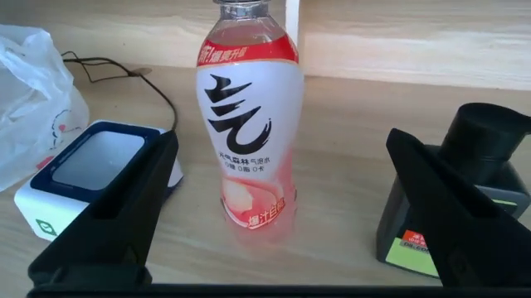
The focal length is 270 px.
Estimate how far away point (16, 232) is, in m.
0.256
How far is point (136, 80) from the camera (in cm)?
48.8
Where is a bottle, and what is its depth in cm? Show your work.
Pixel: (248, 124)
Edge pixels: (202, 115), (299, 115)
Span in the image = 299 - 202 = 97 px
Real span ≈ 5.9 cm
Depth = focal length × real span / span in the image = 270 × 5.9 / 97 = 16.4 cm
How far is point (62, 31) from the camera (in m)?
0.542
